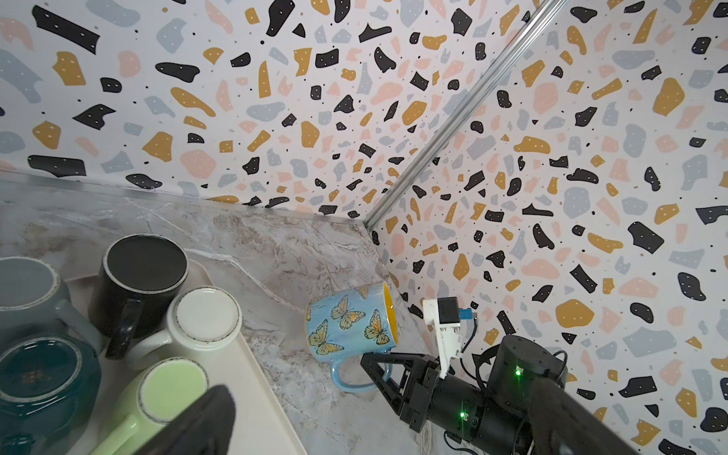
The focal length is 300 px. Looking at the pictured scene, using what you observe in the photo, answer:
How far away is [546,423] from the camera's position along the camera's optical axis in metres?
0.081

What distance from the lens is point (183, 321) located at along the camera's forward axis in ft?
1.142

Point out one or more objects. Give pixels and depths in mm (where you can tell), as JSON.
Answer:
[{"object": "grey mug", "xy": [8, 292]}, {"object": "white mug", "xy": [203, 320], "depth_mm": 360}, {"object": "light green mug", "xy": [170, 390], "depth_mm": 284}, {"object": "dark teal mug", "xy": [31, 376], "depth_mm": 236}, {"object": "black mug", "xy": [142, 283], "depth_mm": 334}, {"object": "butterfly mug", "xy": [350, 320], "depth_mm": 385}]

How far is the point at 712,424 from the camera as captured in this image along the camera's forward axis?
1.459ft

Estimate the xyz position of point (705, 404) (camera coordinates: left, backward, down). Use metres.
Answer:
(-0.564, -0.450, 0.273)

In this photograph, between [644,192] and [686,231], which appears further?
[644,192]

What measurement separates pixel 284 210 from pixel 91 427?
1.573 feet

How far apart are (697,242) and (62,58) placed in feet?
3.124

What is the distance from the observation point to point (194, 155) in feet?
1.774

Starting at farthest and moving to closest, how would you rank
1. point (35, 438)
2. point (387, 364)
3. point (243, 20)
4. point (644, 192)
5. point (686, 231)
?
1. point (644, 192)
2. point (686, 231)
3. point (243, 20)
4. point (387, 364)
5. point (35, 438)

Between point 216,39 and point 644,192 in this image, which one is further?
point 644,192

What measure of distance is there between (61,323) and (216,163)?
1.104 feet

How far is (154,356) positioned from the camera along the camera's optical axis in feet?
1.149

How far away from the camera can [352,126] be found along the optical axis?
25.33 inches

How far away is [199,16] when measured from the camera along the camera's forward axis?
0.403 metres

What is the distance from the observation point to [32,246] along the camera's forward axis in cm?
38.8

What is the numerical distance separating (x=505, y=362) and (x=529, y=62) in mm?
645

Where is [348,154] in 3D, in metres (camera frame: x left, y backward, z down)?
(0.033, -0.694, -0.157)
